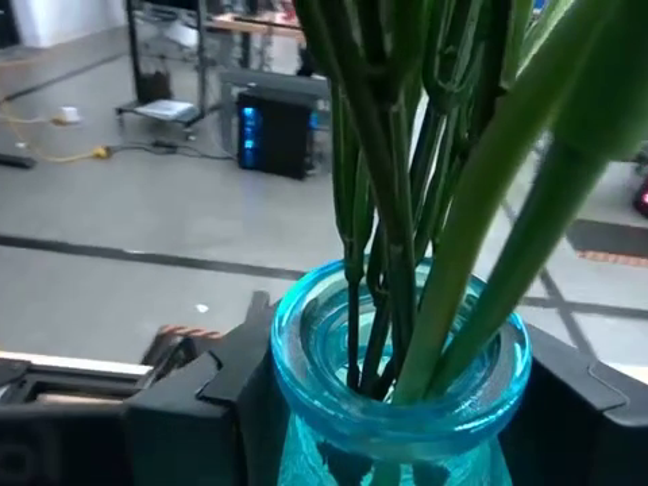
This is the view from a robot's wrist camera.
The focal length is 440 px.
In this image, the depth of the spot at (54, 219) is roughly 2.20 m.
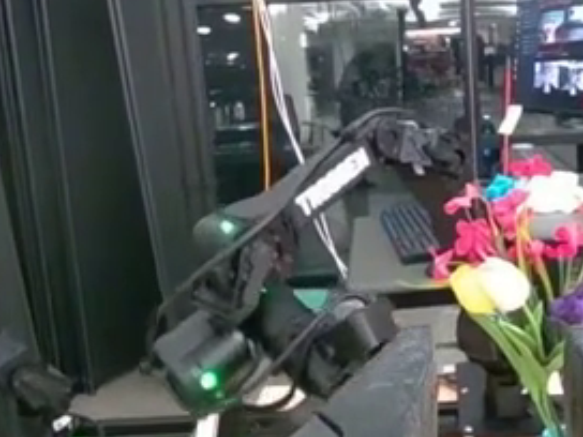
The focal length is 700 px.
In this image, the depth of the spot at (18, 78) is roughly 2.64 m.
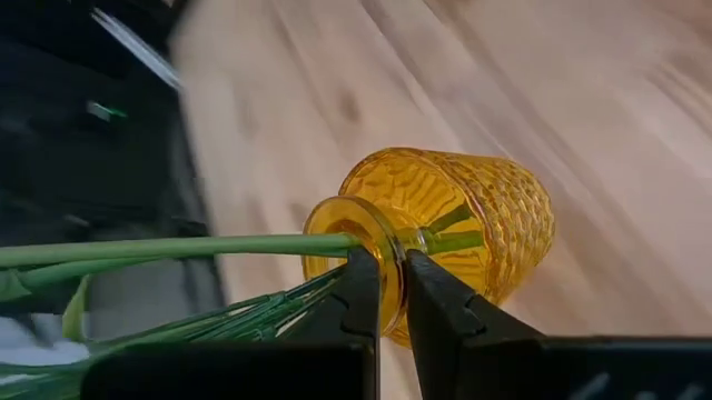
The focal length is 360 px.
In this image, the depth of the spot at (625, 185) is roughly 0.20 m.
